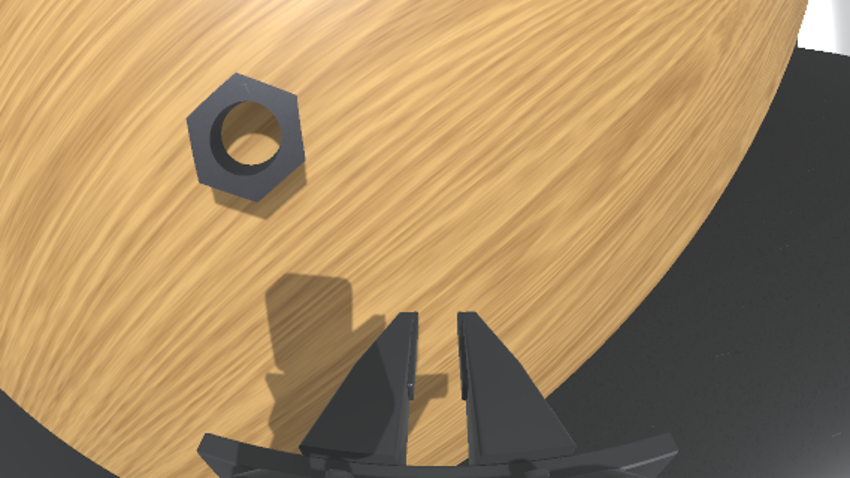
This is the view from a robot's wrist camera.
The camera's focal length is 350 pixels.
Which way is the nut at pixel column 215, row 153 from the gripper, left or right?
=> left
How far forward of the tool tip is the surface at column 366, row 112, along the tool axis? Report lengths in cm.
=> 5.2 cm
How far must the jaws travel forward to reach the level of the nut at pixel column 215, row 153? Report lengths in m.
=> 0.014 m
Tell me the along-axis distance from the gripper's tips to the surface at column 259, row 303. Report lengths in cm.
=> 2.7 cm
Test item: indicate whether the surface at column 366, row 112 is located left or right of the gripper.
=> left
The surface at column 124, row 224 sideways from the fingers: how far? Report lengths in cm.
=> 13.0 cm left
